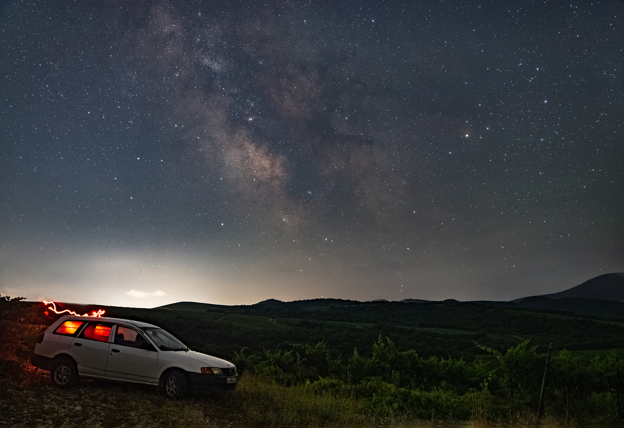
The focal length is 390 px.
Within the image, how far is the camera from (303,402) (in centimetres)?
909

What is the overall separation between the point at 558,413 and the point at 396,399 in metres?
5.22

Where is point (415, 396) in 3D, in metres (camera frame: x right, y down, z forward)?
(3.33, 5.86, 12.40)

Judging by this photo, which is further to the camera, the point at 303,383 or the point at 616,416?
the point at 303,383

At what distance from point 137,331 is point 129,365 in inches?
33.2

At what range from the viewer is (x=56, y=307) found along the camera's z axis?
14555 millimetres

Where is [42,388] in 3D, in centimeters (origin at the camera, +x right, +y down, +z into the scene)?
(-659, 425, 941)

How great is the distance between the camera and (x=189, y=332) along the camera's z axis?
68.4 m

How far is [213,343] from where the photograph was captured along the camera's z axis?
57750 mm

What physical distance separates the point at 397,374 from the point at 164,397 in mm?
15071

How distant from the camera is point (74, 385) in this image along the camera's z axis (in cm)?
962

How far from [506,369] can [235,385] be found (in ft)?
34.3

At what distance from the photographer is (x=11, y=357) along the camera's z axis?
12.3 m

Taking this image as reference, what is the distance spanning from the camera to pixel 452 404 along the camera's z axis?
11383 mm

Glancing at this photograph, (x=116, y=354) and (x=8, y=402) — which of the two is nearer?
(x=8, y=402)

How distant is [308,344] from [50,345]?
16.4 metres

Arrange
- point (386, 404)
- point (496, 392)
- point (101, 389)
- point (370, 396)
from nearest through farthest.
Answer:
point (101, 389) < point (386, 404) < point (370, 396) < point (496, 392)

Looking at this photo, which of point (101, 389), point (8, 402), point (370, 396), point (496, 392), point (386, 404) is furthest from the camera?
point (496, 392)

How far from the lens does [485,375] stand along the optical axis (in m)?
16.0

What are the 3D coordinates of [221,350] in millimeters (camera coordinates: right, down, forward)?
(-9715, 14728, 41594)

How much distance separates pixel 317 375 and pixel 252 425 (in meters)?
18.6

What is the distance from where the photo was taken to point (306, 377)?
63.8 feet

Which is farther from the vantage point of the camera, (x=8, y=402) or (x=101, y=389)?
(x=101, y=389)
